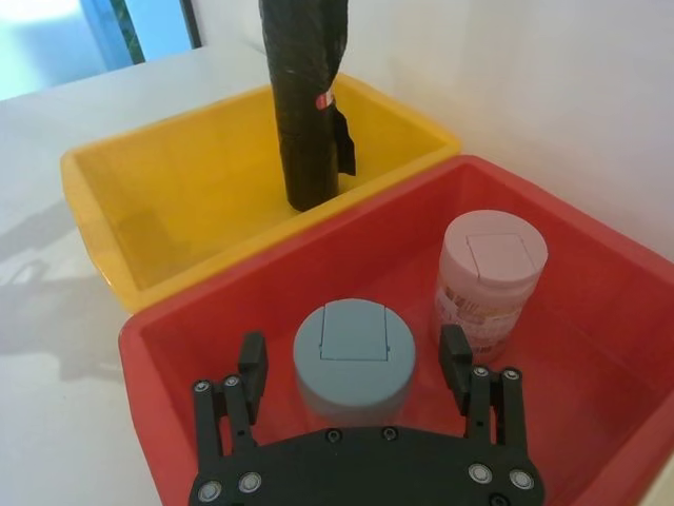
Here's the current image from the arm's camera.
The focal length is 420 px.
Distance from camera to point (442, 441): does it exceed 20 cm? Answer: no
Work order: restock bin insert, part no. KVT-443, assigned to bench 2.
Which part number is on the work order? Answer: KVT-443
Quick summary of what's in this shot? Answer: A black two-fingered gripper is over a red bin holding two lidded containers, with a yellow bin behind it that has a black-wrapped cylindrical item in it.
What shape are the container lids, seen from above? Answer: Round
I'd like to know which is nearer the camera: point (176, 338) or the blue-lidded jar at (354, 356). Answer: blue-lidded jar at (354, 356)
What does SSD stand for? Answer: Solid-state drive
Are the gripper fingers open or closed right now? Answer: The fingers are open, spread apart.
